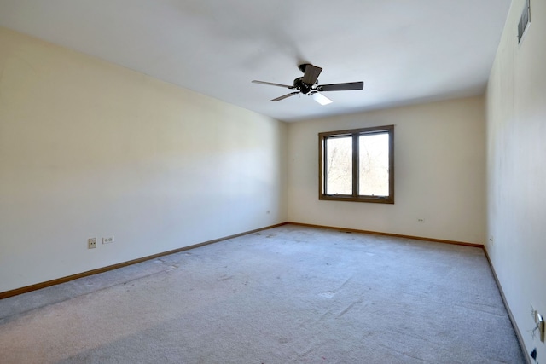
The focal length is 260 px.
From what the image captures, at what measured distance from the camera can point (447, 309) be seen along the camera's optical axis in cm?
236

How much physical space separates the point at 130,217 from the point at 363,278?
10.3ft

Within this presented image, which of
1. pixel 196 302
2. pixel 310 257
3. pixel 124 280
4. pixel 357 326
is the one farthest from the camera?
pixel 310 257

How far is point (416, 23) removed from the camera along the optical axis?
248 cm

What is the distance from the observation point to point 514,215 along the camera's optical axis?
2.12 meters

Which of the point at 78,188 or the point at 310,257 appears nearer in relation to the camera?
the point at 78,188

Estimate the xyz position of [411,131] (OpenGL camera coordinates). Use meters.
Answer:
(2.76, 1.00, -5.19)

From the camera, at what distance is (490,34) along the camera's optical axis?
8.68 feet

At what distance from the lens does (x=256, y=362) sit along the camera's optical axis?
168 centimetres

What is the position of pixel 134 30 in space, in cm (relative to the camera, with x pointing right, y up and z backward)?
(-140, 153, -263)

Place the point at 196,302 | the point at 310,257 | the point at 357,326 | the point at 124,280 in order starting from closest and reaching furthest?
the point at 357,326 < the point at 196,302 < the point at 124,280 < the point at 310,257

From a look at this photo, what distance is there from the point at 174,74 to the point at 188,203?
6.57ft

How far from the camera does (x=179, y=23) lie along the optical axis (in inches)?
98.6

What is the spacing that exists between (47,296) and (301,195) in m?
5.08

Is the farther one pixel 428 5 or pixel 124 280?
pixel 124 280

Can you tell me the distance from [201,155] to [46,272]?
2577 mm

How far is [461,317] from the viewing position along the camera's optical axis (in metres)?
2.23

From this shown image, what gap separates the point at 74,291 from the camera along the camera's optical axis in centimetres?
273

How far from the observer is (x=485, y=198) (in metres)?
4.16

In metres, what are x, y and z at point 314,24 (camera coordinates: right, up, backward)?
(0.40, 1.51, -2.50)

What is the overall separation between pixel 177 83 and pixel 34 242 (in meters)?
2.77

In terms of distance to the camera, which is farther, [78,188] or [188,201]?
[188,201]

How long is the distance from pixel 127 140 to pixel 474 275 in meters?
4.80
